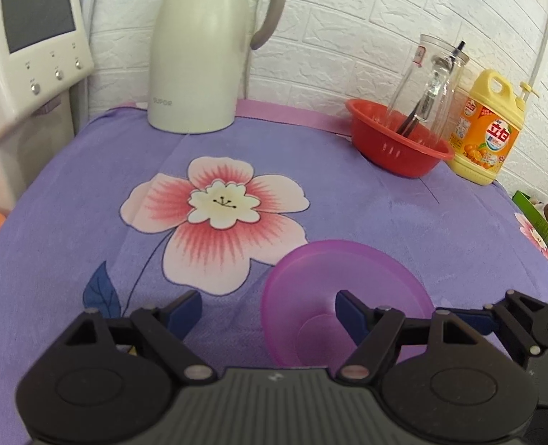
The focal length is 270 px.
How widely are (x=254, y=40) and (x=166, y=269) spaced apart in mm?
264

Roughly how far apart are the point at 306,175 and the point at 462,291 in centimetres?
20.3

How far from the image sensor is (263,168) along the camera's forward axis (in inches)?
10.99

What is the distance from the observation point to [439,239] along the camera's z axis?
0.255 meters

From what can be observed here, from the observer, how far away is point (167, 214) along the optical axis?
202 mm

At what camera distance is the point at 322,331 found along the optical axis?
0.487 ft

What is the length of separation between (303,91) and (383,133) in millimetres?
187

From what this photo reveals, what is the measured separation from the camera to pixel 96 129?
28.9cm

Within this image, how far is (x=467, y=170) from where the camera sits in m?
0.420

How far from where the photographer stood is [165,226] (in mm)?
192

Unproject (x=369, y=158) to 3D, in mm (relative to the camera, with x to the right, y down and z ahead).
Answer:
(134, -90, 354)

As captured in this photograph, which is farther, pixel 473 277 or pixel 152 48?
pixel 152 48

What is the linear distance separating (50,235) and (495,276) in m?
0.445

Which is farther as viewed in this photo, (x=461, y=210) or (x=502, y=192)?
(x=502, y=192)

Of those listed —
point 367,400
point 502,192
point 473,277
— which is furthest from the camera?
point 502,192

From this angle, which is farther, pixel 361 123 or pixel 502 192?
pixel 502 192

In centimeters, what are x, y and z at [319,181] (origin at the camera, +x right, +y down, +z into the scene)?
(4.9, -4.5, 28.4)

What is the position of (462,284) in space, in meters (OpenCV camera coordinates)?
(0.184, 0.060, 0.209)

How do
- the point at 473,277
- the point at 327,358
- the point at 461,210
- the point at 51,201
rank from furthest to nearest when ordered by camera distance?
the point at 461,210 > the point at 473,277 > the point at 51,201 > the point at 327,358

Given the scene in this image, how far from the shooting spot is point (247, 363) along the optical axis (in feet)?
0.429

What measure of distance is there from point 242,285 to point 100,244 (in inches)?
4.29

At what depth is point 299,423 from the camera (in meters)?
0.042

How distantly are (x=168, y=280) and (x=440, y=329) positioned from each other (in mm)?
152
